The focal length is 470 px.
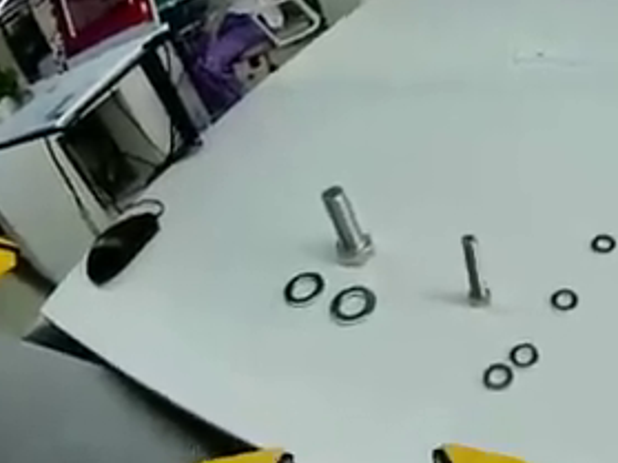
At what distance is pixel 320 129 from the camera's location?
0.613 meters

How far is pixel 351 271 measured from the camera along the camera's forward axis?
391 millimetres

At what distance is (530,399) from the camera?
247mm

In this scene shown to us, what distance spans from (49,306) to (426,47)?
2.277 feet

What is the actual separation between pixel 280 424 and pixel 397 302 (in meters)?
0.126

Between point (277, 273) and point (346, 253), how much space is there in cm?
6.8

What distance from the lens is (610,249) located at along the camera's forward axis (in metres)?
0.303

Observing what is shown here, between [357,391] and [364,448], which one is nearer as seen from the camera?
[364,448]

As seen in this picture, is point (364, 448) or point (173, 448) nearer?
point (364, 448)

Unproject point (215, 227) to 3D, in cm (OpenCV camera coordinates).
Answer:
(-10.5, -0.5, 52.2)

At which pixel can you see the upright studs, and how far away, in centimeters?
[475,269], 29.6 centimeters

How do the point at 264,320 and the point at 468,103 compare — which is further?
the point at 468,103

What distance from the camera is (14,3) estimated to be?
432.8 centimetres

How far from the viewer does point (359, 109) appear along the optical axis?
2.028 ft

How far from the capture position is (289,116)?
68.8cm

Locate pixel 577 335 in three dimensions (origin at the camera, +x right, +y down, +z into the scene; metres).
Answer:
(0.175, 0.068, 0.265)

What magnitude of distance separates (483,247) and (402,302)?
0.081 meters

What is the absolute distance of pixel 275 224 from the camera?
482 millimetres
